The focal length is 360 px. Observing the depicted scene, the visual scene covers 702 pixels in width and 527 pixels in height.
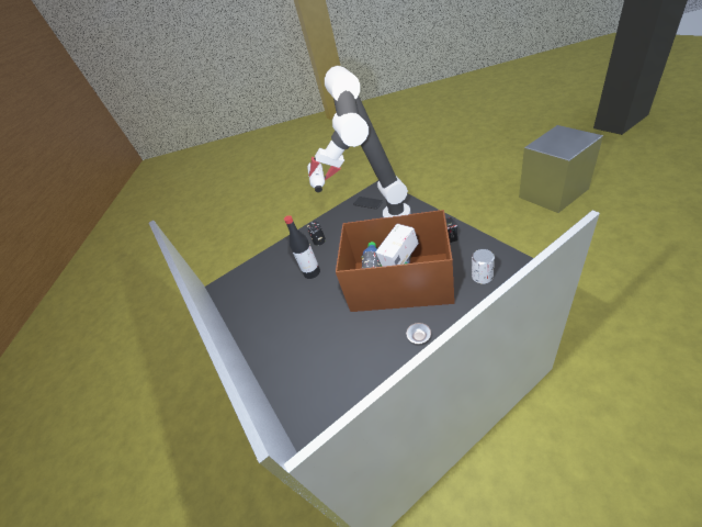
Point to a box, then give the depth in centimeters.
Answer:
[397, 246], 122.3 centimeters

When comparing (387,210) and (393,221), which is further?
(387,210)

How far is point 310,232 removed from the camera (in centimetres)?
162.0

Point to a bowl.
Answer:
[418, 333]

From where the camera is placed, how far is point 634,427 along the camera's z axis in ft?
4.654

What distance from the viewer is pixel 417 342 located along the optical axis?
1192 millimetres

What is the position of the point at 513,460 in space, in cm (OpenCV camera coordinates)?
(64.9, 78.5, 143.4)

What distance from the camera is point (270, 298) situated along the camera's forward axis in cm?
150.6

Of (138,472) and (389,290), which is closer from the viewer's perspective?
(389,290)

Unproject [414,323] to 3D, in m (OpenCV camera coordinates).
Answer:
(0.220, 0.208, 1.254)

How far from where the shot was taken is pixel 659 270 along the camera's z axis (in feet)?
6.156

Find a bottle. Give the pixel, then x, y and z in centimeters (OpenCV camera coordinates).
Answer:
(302,250), at (-19.3, -5.0, 142.2)

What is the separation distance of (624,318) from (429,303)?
114.5cm

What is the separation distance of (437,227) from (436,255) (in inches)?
5.53

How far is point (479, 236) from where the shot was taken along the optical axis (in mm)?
1476

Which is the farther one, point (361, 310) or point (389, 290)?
point (361, 310)

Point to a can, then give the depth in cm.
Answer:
(483, 266), 123.7 cm

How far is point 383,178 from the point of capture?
4.931 ft

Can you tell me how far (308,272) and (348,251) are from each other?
212 millimetres

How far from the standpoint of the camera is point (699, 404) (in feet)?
4.668

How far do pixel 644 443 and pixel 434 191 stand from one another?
1955 mm
